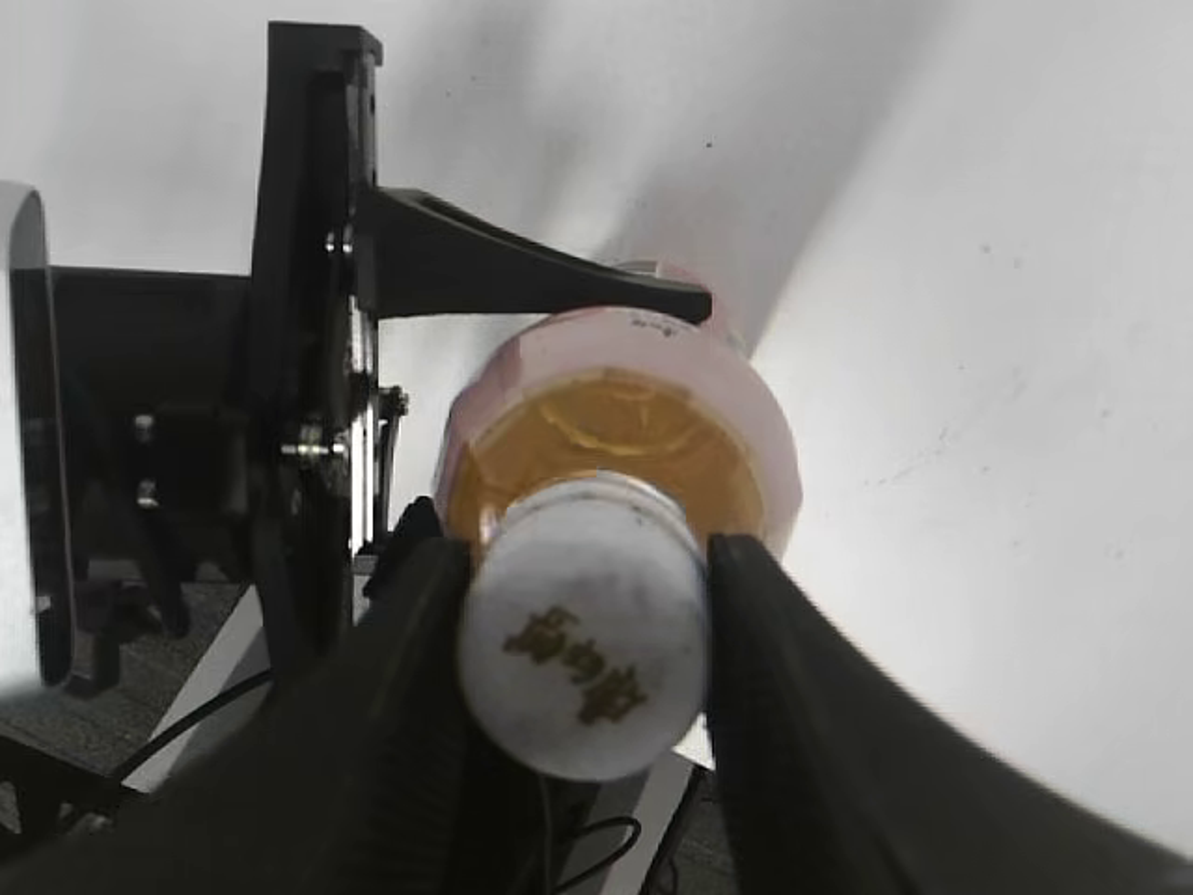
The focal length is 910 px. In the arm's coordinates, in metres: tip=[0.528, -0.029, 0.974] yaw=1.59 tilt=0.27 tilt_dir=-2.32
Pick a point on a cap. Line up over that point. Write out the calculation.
Cap: at (582, 649)
Where the gripper would land: (592, 605)
Error right in the image ≈ 0.002 m
Error up in the image ≈ 0.004 m
Image right, in the arm's axes = (cos(yaw), sin(yaw)) = (cos(1.59), sin(1.59)) = (-0.019, 1.000)
Image up, in the arm's axes = (-sin(yaw), cos(yaw)) = (-1.000, -0.019)
Move = error right × image right + error up × image up = 0.002 × (-0.019, 1.000) + 0.004 × (-1.000, -0.019) = (-0.004, 0.002) m
Goal = tip + move = (0.528, -0.029) + (-0.004, 0.002) = (0.524, -0.027) m
Length of the move = √((-0.004)² + 0.002²) = 0.004 m
Lined up already (within 0.02 m)? 0.004 < 0.02, so yes
